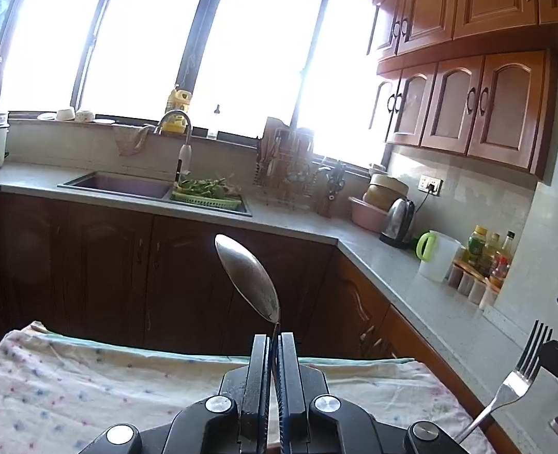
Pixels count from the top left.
[request] Quick one: depth of the flower-print tablecloth seen at (x=53, y=403)? Use metres.
[reply] 0.3 meters
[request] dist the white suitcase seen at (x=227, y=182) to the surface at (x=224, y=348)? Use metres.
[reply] This image doesn't seem to have a white suitcase in it.
